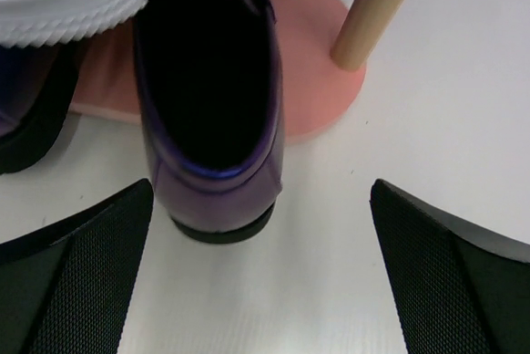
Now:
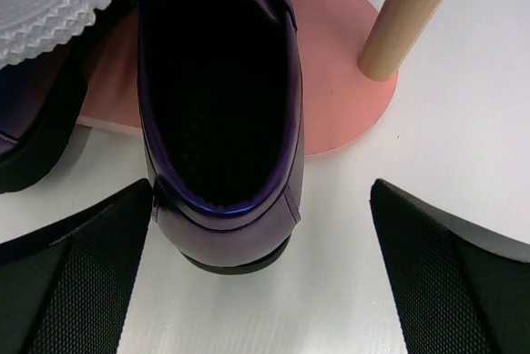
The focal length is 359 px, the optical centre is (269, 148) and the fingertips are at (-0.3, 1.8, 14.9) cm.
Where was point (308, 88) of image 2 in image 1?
[286, 75]
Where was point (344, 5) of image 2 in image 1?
[318, 2]
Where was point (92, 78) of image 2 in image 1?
[81, 72]
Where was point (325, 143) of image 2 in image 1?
[300, 127]
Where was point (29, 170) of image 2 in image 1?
[27, 151]
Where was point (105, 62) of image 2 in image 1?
[91, 59]
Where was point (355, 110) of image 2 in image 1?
[328, 97]
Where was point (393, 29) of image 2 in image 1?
[363, 24]
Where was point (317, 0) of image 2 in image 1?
out of view
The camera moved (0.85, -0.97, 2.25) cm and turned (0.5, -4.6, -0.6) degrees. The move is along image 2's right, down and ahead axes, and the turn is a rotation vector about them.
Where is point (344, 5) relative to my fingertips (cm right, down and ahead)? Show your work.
Same point in image 1: (318, 2)
Lens distortion: small
Corrected for the turn = (318, 2) rotated by (-0.5, 4.6, 0.6) degrees = (349, 4)
Shift in x = 349 - 344 = 5 px, too small to triangulate
Estimated depth ≈ 29.1 cm
Right of the camera = (x - centre x) * depth / focal length = (344 - 269) * 29.1 / 359 = 6.1 cm
Down from the camera = (y - centre y) * depth / focal length = (5 - 148) * 29.1 / 359 = -11.6 cm
From the fingertips = (right, down, depth) - fingertips = (6.1, -11.6, 29.1) - (-0.3, 1.8, 14.9) = (6.4, -13.4, 14.2) cm
Between the fingers? no
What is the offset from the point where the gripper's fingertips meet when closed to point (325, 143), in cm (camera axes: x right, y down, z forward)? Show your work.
Same point in image 1: (300, 127)
Lens distortion: small
Corrected for the turn = (300, 127) rotated by (-0.5, 4.6, 0.6) degrees = (329, 130)
Shift in y = 130 - 143 = -13 px
Pixels from centre = 130 - 148 = -18 px
Depth = (focal length * move down - pixels from centre * move ahead) / shift = (359 * (-0.97) - (-18) * 2.25) / (-13) = (-348.23 - (-40.5)) / (-13) = -307.73 / (-13) = 23.7 cm
Right of the camera = (x - centre x) * depth / focal length = (325 - 269) * 23.7 / 359 = 3.7 cm
Down from the camera = (y - centre y) * depth / focal length = (143 - 148) * 23.7 / 359 = -0.3 cm
From the fingertips = (right, down, depth) - fingertips = (3.7, -0.3, 23.7) - (-0.3, 1.8, 14.9) = (4.0, -2.1, 8.8) cm
Between the fingers? no
